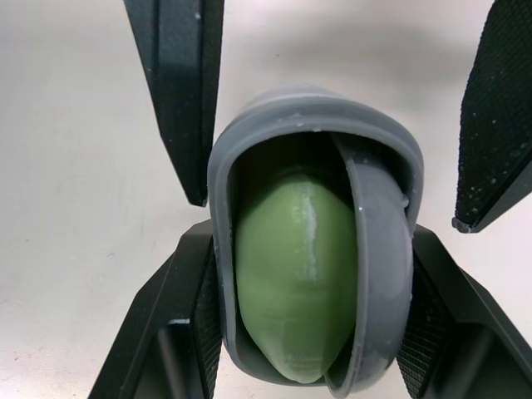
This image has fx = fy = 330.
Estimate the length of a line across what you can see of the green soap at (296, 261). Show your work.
Actual span ≈ 4.1 cm
Opposite edges: (296, 173), (296, 381)
Span in pixels = 381 - 173 = 208 px
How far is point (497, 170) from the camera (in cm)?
6.7
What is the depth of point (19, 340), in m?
0.114
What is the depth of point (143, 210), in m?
0.119
